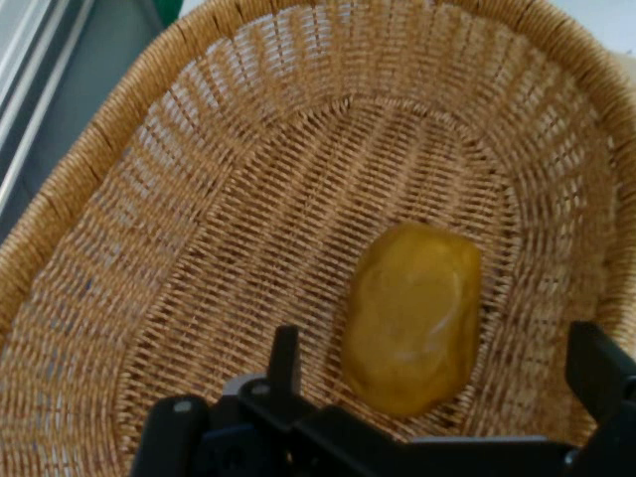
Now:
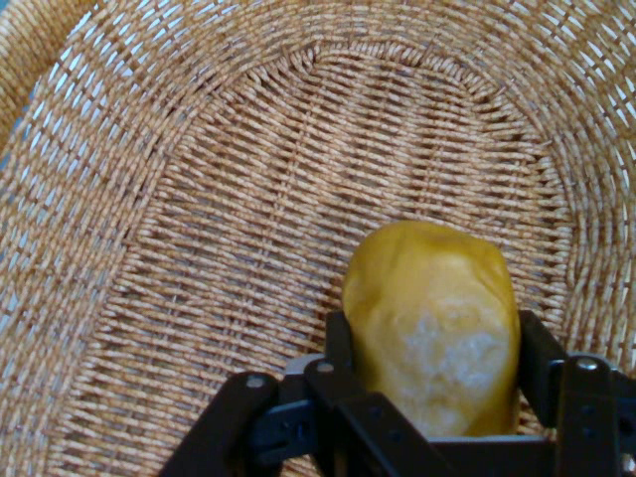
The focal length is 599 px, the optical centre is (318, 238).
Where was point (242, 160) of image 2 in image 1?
[287, 170]
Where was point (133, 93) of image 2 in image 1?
[217, 119]
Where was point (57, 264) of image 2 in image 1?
[149, 227]
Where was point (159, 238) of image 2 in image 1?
[221, 218]
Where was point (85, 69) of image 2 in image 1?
[187, 98]
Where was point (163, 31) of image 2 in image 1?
[243, 78]
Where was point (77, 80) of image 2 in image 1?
[180, 105]
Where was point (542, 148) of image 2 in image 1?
[508, 180]
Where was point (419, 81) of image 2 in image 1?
[424, 127]
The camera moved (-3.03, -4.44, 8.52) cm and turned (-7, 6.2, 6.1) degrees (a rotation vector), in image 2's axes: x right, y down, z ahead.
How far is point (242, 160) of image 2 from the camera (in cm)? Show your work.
Same point in image 1: (287, 170)
Lens distortion: small
Without the rotation = (287, 170) rotated by (7, -6.2, -6.1) degrees = (209, 101)
Parallax in y = 101 − 160 = -59 px
Pixels from centre = 101 − 238 = -137 px
Depth = (focal length × move down − pixels from centre × move ahead) / parallax = (599 × (-4.44) − (-137) × 8.52) / (-59) = (-2659.56 − (-1167.24)) / (-59) = -1492.32 / (-59) = 25.3 cm
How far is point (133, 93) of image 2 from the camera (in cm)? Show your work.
Same point in image 1: (217, 119)
Lens distortion: small
Without the rotation = (217, 119) rotated by (7, -6.2, -6.1) degrees = (127, 52)
Parallax in y = 52 − 93 = -41 px
Pixels from centre = 52 − 238 = -186 px
Depth = (focal length × move down − pixels from centre × move ahead) / parallax = (599 × (-4.44) − (-186) × 8.52) / (-41) = (-2659.56 − (-1584.72)) / (-41) = -1074.84 / (-41) = 26.2 cm
